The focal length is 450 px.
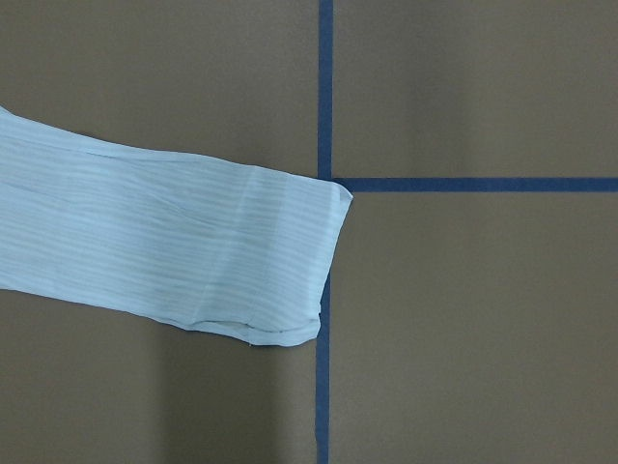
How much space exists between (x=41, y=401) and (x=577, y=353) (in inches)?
15.21

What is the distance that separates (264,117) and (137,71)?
96mm

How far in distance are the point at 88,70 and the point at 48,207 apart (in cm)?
10.2

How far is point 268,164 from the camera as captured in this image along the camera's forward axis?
31.5 centimetres

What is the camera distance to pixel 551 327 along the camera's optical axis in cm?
30.9

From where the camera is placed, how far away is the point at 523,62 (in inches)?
11.95

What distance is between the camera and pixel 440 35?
1.002 ft

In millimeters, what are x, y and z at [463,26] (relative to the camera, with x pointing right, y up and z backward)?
(105, 139, -304)

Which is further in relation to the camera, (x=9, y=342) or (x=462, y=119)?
(x=9, y=342)

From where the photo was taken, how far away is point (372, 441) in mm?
317

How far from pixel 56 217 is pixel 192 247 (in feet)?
0.330

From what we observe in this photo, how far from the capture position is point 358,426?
12.50 inches

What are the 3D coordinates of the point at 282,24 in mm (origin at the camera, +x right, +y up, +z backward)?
(-19, 143, -311)

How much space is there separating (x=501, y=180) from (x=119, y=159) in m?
0.268

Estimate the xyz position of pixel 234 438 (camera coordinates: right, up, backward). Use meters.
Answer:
(-0.055, -0.150, -0.322)

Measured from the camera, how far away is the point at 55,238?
320 millimetres

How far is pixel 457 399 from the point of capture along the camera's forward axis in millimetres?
314

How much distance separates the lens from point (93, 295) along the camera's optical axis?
12.55 inches

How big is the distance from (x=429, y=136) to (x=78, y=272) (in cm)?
26.5
